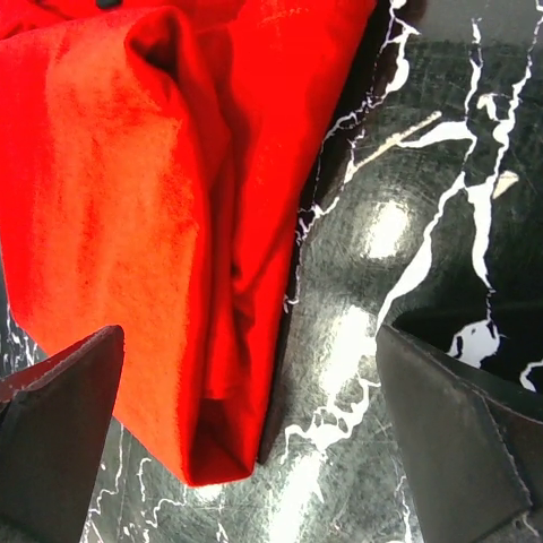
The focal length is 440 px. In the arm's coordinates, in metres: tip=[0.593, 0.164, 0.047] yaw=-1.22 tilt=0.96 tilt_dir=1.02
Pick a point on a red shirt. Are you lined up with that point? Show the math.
Red shirt: at (138, 226)
Spot straight below the gripper: (307, 314)
Error right in the picture ≈ -0.061 m
Error up in the picture ≈ 0.035 m
Picture right, in the arm's axes = (cos(yaw), sin(yaw)) = (cos(-1.22), sin(-1.22)) = (0.344, -0.939)
Picture up, in the arm's axes = (-sin(yaw), cos(yaw)) = (0.939, 0.344)
Move = error right × picture right + error up × picture up = -0.061 × (0.344, -0.939) + 0.035 × (0.939, 0.344) = (0.012, 0.069) m
Target = tip + move = (0.593, 0.164) + (0.012, 0.069) = (0.605, 0.233) m
Length of the move = √(0.012² + 0.069²) = 0.070 m
Lined up (within 0.02 m)? 0.070 ≥ 0.02, so no
